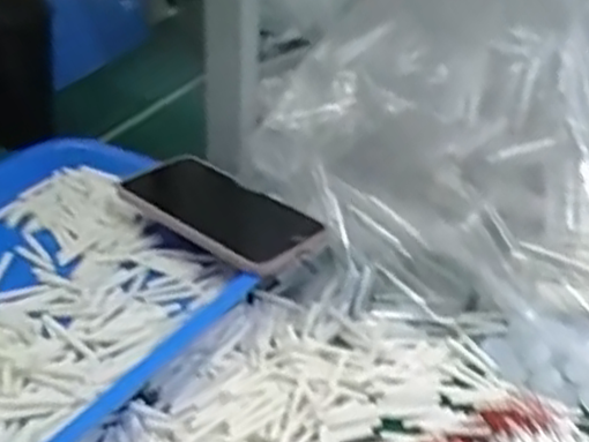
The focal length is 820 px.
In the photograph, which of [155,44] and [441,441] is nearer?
[441,441]

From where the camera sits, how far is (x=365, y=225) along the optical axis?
23.09 inches

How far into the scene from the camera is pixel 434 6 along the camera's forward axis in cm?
63.8

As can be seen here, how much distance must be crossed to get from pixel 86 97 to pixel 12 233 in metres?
0.24

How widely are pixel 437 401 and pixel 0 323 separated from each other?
27.7 centimetres

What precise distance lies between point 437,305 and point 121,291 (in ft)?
0.71

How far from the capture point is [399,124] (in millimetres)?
607

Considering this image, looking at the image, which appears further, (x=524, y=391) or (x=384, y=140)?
(x=384, y=140)

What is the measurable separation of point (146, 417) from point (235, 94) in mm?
266

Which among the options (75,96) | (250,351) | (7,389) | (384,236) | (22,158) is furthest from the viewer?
(75,96)

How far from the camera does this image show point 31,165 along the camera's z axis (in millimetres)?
663

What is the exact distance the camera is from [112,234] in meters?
0.62

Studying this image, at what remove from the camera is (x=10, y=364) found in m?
0.49

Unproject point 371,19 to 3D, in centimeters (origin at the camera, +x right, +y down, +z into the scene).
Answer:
(6.0, -15.6, 64.0)

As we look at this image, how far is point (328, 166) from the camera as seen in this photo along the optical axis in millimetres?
614

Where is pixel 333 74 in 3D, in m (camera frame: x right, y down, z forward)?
(0.029, -0.106, 0.599)

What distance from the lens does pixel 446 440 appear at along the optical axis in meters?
0.48

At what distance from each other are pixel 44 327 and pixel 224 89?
22.2 centimetres

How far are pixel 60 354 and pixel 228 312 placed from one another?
4.27 inches

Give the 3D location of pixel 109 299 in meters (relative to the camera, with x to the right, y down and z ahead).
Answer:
(-0.122, 0.053, 0.552)

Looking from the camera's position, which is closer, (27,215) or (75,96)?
(27,215)

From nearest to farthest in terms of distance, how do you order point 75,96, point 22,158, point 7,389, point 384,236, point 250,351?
point 7,389 → point 250,351 → point 384,236 → point 22,158 → point 75,96

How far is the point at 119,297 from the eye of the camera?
55.7cm
